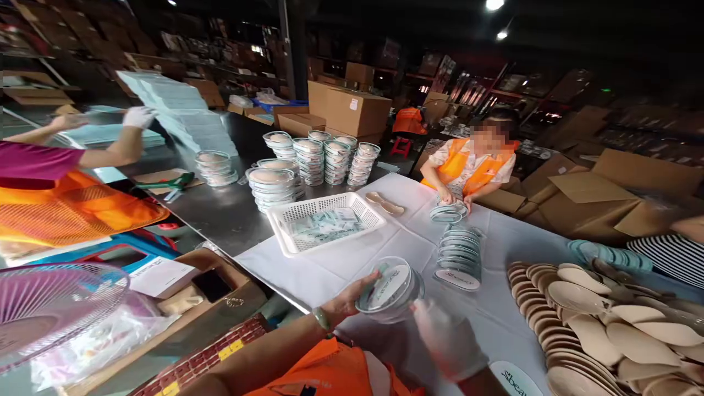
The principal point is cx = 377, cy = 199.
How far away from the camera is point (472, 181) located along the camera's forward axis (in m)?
1.110

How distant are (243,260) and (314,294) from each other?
31.5 centimetres

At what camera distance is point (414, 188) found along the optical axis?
4.125ft

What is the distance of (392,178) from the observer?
130.7cm

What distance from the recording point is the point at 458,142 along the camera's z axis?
1.005m

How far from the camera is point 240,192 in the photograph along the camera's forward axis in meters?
1.017

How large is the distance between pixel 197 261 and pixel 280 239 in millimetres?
628

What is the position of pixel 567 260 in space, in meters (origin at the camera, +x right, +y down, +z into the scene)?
(1.044, 0.443, 0.959)

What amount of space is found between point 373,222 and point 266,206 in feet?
1.583

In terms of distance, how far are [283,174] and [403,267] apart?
657mm

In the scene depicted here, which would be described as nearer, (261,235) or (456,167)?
(261,235)

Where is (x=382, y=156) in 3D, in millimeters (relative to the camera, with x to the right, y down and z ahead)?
(119, -1408, 4342)

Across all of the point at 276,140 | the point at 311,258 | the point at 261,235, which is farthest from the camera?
the point at 276,140

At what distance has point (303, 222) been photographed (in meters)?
0.787

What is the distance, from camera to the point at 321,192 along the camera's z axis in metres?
1.207

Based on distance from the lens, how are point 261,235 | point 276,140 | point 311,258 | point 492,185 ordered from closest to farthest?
point 311,258
point 261,235
point 276,140
point 492,185

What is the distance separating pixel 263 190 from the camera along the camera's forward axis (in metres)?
0.727

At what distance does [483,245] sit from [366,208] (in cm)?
67.4

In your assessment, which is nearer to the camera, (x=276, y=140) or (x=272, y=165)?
(x=272, y=165)

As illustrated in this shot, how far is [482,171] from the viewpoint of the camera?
1043 mm

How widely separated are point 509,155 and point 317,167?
1.090m

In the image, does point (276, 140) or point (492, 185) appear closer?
point (276, 140)

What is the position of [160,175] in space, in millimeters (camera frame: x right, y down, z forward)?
(-1236, -182, 989)
